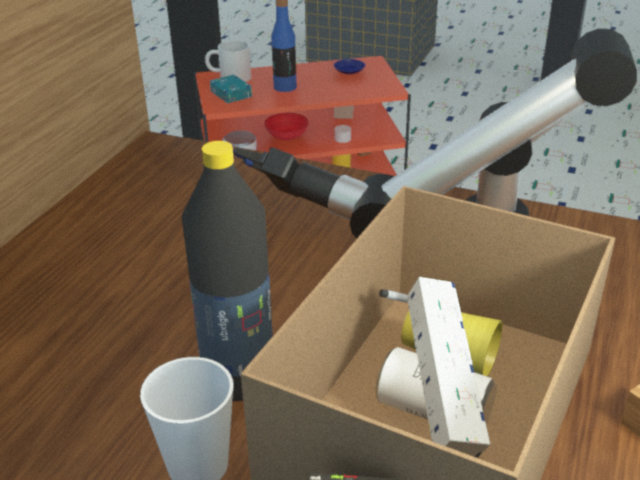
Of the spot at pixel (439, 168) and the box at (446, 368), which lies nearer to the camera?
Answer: the box at (446, 368)
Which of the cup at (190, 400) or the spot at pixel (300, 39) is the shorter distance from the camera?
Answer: the cup at (190, 400)
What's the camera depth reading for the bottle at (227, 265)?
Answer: ~84.8 centimeters
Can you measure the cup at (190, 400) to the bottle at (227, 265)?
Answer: ~15.4 centimeters
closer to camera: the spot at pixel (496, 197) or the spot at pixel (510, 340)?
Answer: the spot at pixel (510, 340)
